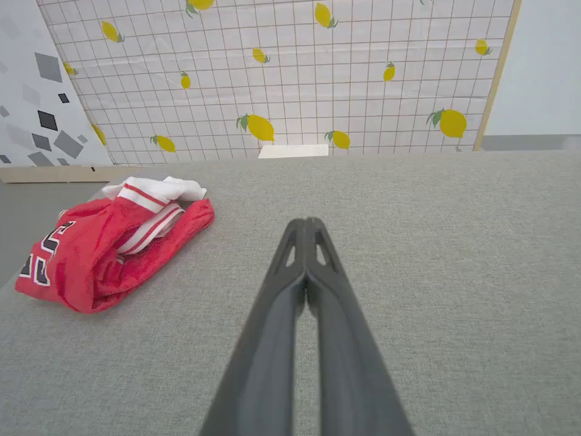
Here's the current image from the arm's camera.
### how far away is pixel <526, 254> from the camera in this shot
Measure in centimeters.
26.3 centimeters

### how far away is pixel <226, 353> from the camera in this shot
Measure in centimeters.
22.2 centimeters

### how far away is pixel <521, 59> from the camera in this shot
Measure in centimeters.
91.1 centimeters

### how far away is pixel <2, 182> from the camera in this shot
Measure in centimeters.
126.6 centimeters

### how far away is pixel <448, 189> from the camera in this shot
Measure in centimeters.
35.3 centimeters

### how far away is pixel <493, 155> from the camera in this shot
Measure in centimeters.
42.3 centimeters

